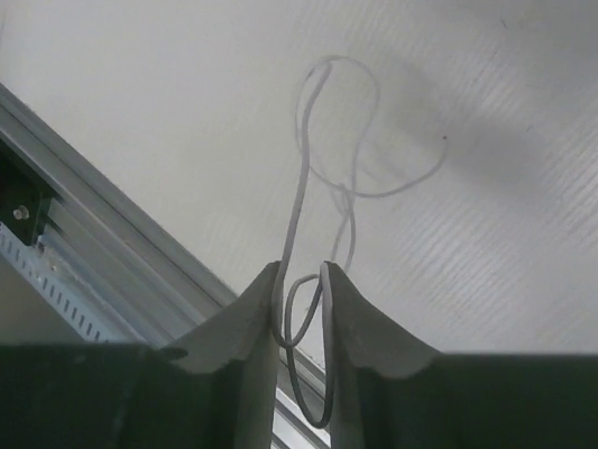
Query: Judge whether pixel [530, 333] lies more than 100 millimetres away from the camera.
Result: Yes
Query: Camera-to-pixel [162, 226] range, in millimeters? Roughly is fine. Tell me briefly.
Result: Its depth is about 329 millimetres.
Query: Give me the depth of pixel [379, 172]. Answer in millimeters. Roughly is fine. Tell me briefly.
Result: 240 millimetres or so.
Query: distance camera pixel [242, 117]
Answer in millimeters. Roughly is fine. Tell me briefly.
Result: Roughly 272 millimetres from the viewpoint.
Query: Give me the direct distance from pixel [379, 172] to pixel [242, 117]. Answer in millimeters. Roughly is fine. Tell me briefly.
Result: 93 millimetres or so.
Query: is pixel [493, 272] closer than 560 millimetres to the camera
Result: Yes
